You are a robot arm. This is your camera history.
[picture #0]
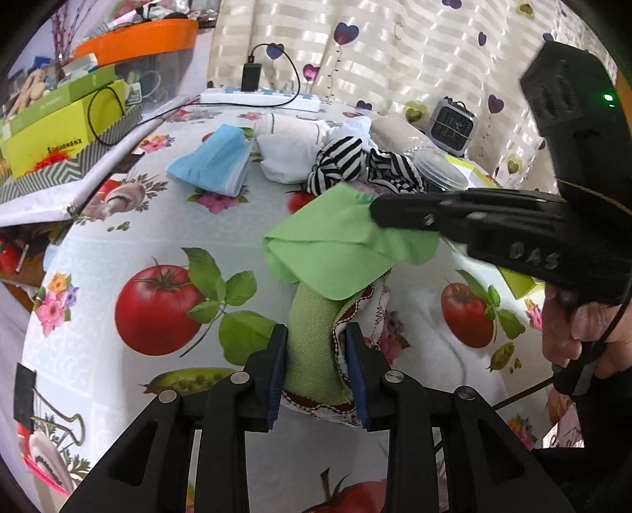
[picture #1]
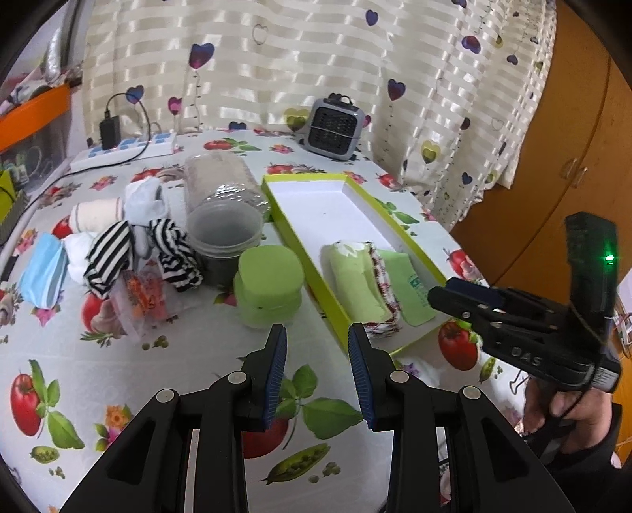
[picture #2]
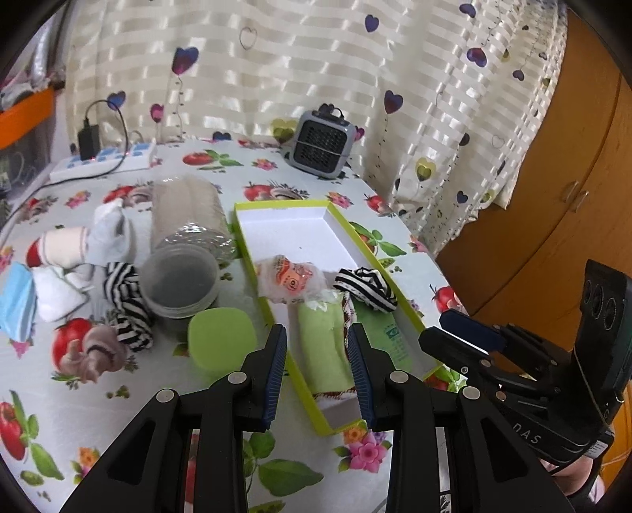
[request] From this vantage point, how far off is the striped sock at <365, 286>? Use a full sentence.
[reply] Judging by eye, the striped sock at <365, 286> is 244 millimetres from the camera.
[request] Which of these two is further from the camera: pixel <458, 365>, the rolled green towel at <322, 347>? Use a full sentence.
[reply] Of pixel <458, 365> and the rolled green towel at <322, 347>, the one sitting further away is the rolled green towel at <322, 347>.
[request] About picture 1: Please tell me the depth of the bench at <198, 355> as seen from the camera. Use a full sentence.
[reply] Seen from the camera, the bench at <198, 355> lies at a depth of 176 millimetres.
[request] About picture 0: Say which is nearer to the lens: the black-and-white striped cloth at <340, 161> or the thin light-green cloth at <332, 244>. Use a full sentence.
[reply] Of the black-and-white striped cloth at <340, 161> and the thin light-green cloth at <332, 244>, the one in front from the camera's view is the thin light-green cloth.
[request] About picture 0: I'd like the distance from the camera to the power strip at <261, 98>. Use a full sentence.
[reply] The power strip at <261, 98> lies at roughly 404 millimetres from the camera.
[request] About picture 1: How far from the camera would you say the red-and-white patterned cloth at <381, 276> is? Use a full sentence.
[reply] The red-and-white patterned cloth at <381, 276> appears at a camera distance of 232 millimetres.
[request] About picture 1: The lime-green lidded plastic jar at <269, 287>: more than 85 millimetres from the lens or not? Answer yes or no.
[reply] Yes
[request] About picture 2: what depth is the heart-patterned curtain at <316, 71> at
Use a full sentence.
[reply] In camera coordinates, the heart-patterned curtain at <316, 71> has a depth of 424 millimetres.
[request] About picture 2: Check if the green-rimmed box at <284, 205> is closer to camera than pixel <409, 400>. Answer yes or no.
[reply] No
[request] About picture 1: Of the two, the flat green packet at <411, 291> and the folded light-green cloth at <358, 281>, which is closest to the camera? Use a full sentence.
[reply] Between the flat green packet at <411, 291> and the folded light-green cloth at <358, 281>, the one closer to the camera is the folded light-green cloth.
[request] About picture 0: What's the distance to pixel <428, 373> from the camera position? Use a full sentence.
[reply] In camera coordinates, pixel <428, 373> has a depth of 143 millimetres.
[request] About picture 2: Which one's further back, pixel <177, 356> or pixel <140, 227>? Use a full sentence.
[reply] Between pixel <177, 356> and pixel <140, 227>, the one lying at greater depth is pixel <140, 227>.
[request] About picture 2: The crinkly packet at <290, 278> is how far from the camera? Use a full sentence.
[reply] In camera coordinates, the crinkly packet at <290, 278> has a depth of 231 millimetres.
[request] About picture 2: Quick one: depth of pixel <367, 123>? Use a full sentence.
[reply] Pixel <367, 123> appears at a camera distance of 577 millimetres.
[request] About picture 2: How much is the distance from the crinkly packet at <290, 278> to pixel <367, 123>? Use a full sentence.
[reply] A string stretched from the crinkly packet at <290, 278> to pixel <367, 123> would measure 561 millimetres.
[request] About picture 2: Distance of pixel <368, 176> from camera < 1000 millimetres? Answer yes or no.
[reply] Yes
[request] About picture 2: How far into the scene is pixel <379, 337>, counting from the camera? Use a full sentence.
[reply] Pixel <379, 337> sits 254 millimetres from the camera.
